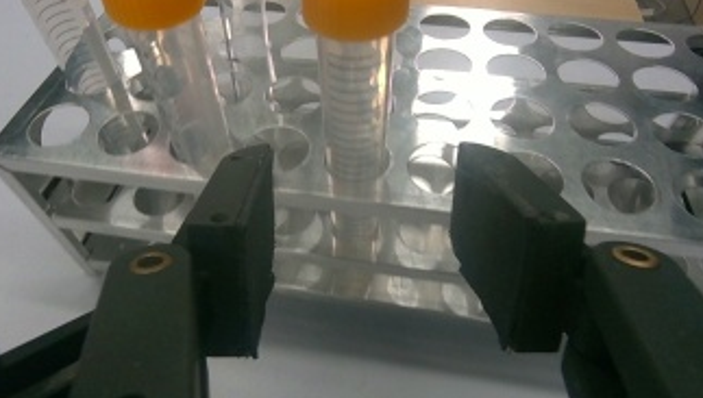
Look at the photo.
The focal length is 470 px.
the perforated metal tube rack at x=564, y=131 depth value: 140 millimeters
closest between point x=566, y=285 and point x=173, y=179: Point x=566, y=285
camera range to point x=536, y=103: 148 millimeters
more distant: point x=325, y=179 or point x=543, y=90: Point x=543, y=90
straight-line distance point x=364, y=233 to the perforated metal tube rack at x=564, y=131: 66 millimeters
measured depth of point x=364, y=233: 140 millimeters
